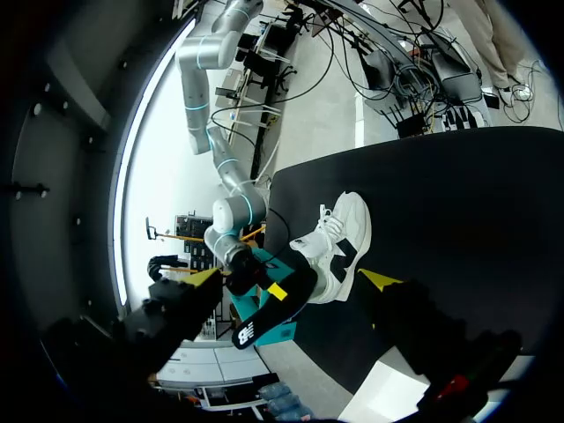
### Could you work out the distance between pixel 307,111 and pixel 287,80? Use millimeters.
1360 mm.

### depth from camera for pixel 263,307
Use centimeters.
37 cm.

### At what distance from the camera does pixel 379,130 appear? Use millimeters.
1201 mm.

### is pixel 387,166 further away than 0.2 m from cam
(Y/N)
Y.

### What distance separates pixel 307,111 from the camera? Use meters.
2.18 m.

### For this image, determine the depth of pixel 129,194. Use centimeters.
236 cm.

